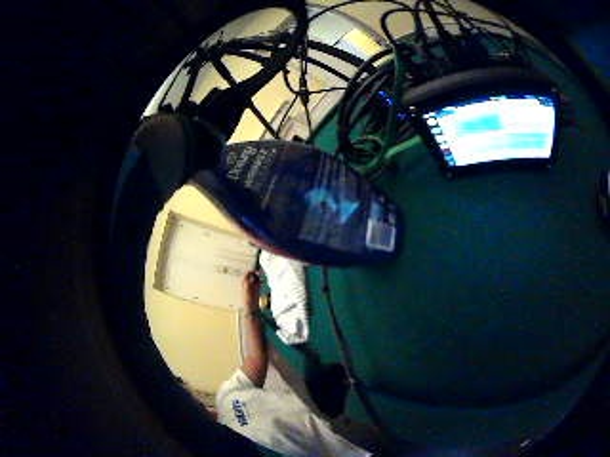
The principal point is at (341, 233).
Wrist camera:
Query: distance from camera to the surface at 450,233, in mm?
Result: 125 millimetres
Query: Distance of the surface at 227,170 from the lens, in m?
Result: 0.071 metres
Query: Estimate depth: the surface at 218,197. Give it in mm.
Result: 74 millimetres
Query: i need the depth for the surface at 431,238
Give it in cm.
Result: 14.1 centimetres
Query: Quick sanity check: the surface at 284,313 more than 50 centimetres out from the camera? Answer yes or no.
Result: no
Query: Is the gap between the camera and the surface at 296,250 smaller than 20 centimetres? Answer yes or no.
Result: yes
